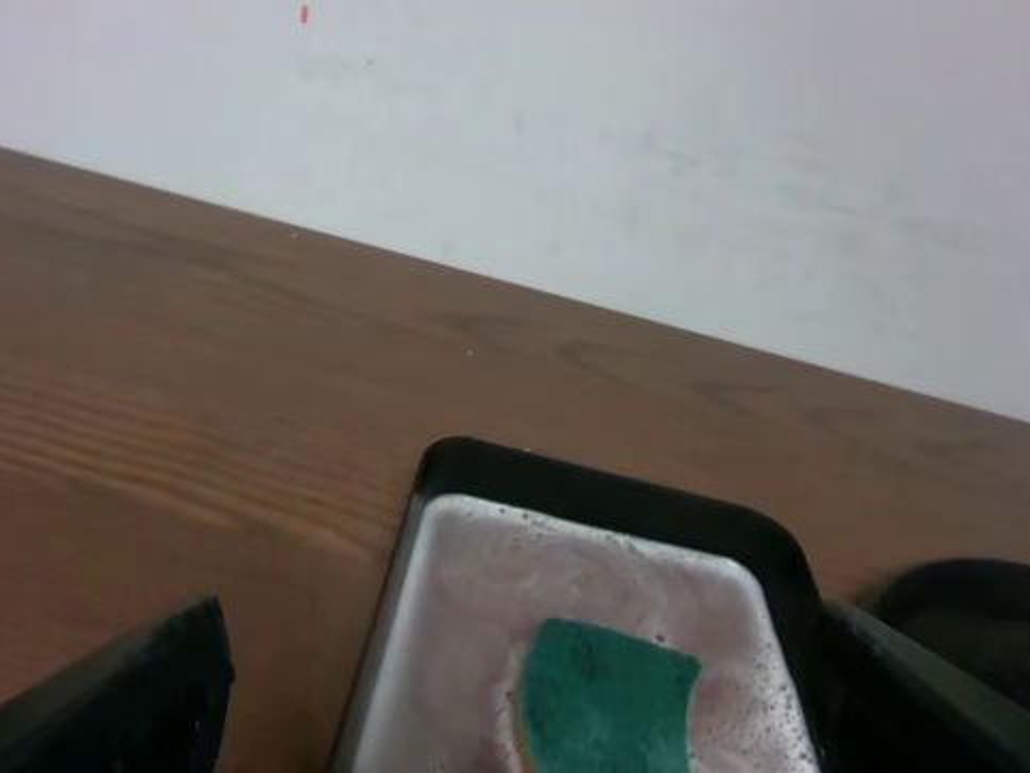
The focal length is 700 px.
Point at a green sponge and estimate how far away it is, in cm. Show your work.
Location: (606, 688)
Edge pixels: (518, 691), (688, 713)
Span in pixels = √((688 − 518)² + (713 − 691)²) = 171 px
Real span ≈ 6.2 cm
Distance from the camera = focal length × real span / span in pixels = 700 × 6.2 / 171 = 25.4 cm
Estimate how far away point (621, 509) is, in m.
0.342
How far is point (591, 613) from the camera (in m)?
0.306
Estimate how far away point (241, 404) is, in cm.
37.6
